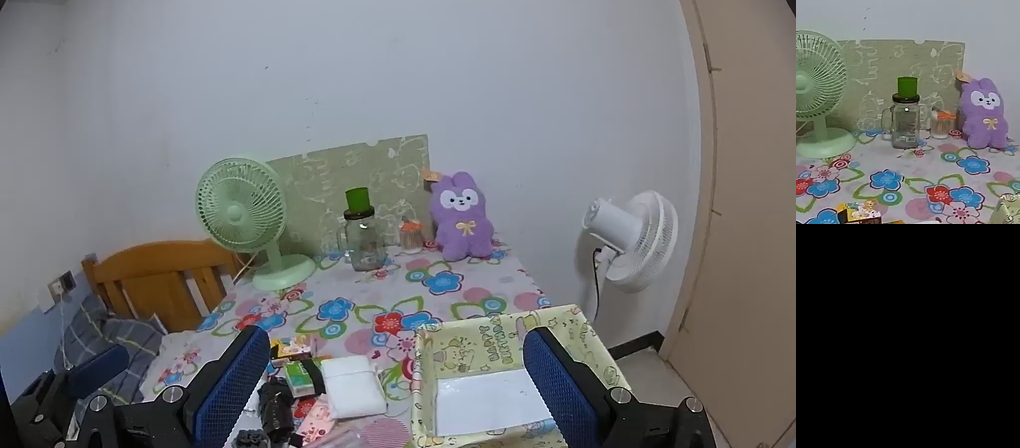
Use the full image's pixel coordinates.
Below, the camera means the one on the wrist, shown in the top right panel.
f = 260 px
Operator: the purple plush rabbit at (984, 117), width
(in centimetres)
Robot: approximately 12.6cm
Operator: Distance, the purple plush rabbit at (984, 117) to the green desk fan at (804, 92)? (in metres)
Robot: approximately 0.476m
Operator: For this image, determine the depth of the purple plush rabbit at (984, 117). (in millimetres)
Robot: approximately 694mm
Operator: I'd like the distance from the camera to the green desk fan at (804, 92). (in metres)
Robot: approximately 0.516m
